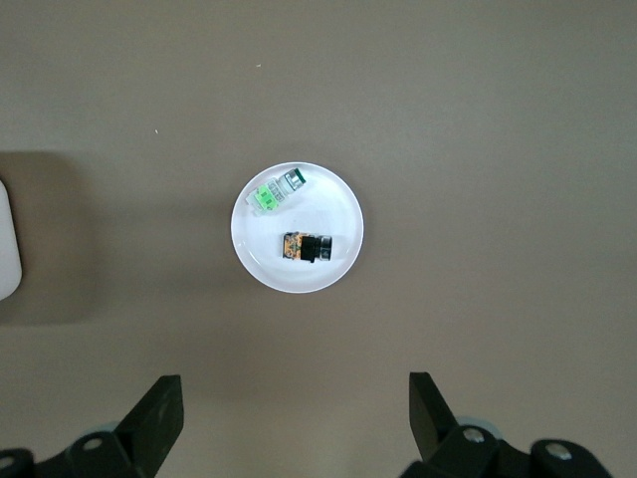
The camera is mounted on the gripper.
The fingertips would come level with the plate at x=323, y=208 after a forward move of 393 millimetres.
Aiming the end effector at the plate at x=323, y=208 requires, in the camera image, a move up.
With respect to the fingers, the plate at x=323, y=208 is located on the right.
